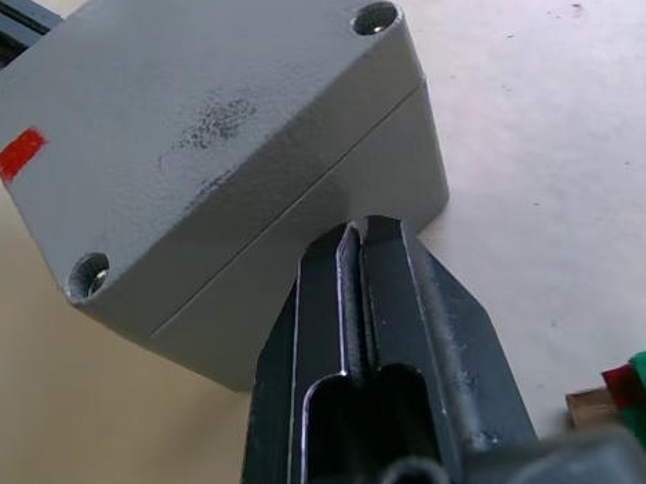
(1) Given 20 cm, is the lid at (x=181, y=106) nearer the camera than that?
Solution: Yes.
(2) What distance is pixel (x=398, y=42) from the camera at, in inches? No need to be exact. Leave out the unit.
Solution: 3
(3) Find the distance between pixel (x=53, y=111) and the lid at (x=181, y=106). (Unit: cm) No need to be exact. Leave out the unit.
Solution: 3
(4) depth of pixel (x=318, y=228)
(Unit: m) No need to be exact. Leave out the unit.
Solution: 0.10
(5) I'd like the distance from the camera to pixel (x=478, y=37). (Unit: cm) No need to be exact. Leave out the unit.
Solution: 16
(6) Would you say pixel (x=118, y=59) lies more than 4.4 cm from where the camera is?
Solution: Yes.
